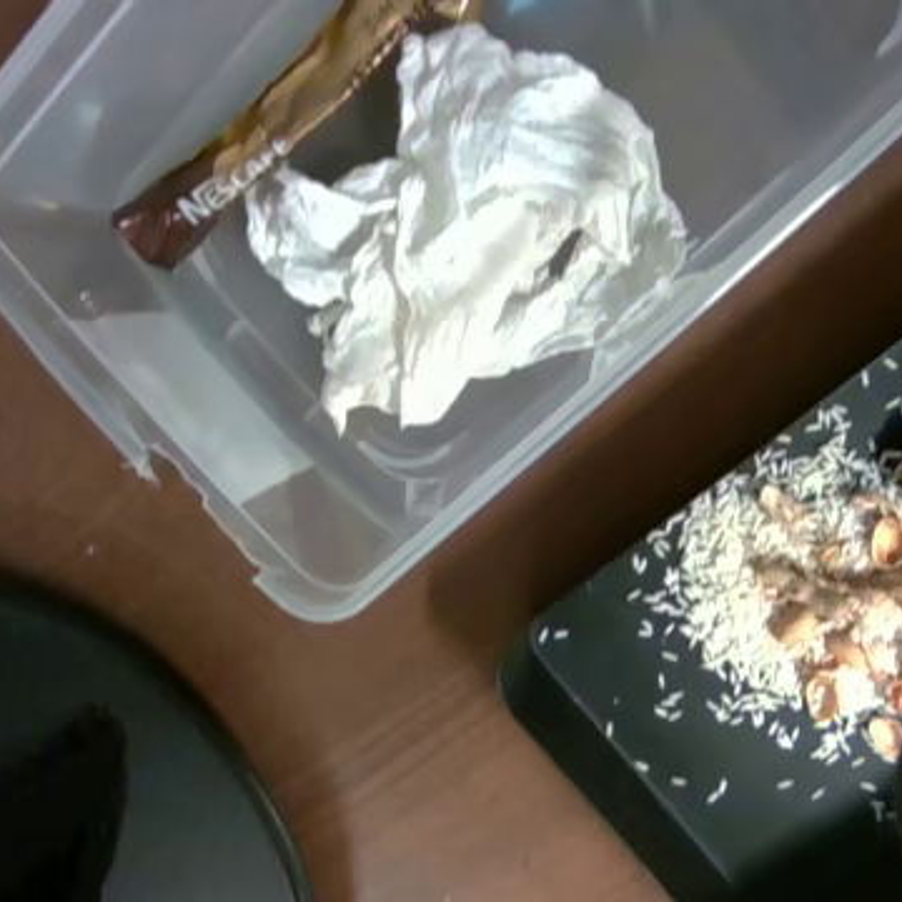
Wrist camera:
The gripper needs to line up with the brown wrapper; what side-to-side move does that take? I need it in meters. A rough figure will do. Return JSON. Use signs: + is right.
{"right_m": -0.13}
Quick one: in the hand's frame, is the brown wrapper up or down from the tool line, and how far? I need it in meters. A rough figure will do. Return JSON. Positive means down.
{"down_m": -0.02}
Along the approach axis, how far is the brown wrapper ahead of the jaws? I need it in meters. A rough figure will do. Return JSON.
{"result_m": 0.23}
